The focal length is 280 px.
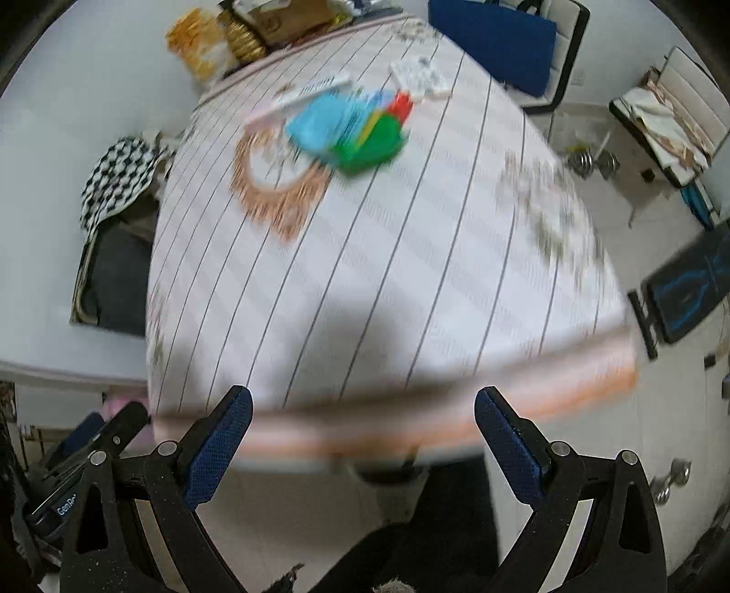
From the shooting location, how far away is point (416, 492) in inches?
33.20

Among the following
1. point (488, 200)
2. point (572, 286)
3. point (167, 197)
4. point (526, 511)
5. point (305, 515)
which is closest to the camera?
point (572, 286)

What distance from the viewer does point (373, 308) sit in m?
0.278

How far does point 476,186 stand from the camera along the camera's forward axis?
27.1 cm

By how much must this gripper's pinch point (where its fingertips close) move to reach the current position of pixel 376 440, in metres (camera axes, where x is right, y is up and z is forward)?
(0.012, -0.091, 0.122)

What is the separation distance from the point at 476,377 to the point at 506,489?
35.37 inches

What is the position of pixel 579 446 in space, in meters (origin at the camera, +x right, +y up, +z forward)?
(0.804, -0.511, 0.716)

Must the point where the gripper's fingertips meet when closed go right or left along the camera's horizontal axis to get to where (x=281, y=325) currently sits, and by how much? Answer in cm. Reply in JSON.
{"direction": "left", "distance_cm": 9.2}

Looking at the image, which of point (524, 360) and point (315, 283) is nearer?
point (524, 360)

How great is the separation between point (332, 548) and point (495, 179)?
1.352m

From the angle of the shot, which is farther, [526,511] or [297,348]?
[526,511]

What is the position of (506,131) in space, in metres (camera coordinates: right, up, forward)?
(0.185, 0.230, 0.273)

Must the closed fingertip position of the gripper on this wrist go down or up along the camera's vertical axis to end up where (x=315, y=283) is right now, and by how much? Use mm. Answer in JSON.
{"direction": "up", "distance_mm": 65}

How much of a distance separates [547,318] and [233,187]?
1.522 ft

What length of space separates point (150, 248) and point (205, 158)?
28.69 inches

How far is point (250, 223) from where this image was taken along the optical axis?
353 millimetres

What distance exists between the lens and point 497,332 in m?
0.239

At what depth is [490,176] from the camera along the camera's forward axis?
0.269 m

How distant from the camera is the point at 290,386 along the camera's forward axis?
28.8 cm

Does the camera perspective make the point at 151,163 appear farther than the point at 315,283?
Yes

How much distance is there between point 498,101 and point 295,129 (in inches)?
11.61

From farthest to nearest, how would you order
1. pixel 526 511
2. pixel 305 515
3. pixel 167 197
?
pixel 305 515 → pixel 526 511 → pixel 167 197

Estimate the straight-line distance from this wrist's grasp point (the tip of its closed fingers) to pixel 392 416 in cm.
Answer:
14.1

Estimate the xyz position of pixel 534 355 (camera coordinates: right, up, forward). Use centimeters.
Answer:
(16.0, -4.3, 22.4)

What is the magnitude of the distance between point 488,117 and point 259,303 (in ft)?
1.266

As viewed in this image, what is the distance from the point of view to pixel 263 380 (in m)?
0.299

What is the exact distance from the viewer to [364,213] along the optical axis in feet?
0.994
